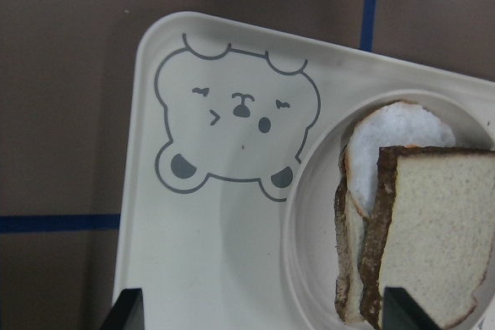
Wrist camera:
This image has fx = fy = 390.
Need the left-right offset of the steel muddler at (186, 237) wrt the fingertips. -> This photo doesn't show any steel muddler.
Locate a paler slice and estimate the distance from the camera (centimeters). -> (437, 228), 26.3 cm
